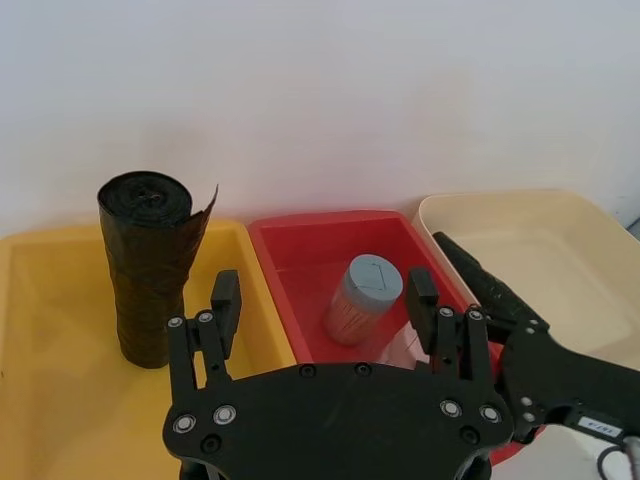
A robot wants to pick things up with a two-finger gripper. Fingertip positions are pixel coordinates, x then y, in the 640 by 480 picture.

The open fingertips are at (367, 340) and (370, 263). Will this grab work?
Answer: Yes

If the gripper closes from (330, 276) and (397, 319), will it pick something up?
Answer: Yes

